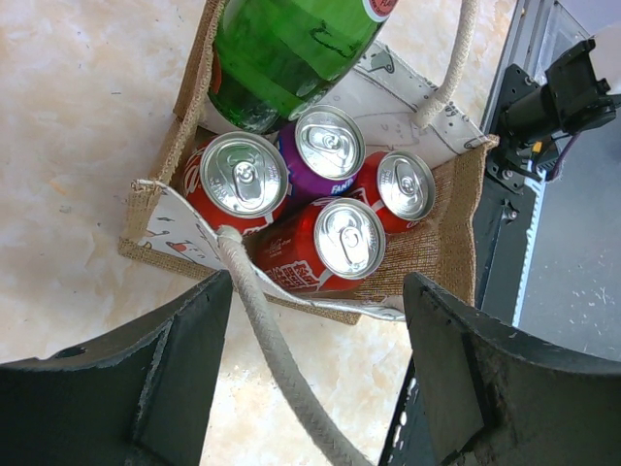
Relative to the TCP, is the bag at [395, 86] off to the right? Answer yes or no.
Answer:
yes
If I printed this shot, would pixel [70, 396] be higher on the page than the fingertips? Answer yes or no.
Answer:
no
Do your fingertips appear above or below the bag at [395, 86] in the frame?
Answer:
below
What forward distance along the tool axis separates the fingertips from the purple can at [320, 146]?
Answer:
12.5 cm
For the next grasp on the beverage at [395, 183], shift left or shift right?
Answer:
right
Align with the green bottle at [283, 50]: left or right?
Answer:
left
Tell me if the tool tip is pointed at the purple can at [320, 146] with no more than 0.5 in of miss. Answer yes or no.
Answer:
no
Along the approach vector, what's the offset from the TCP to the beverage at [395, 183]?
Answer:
12.0 cm
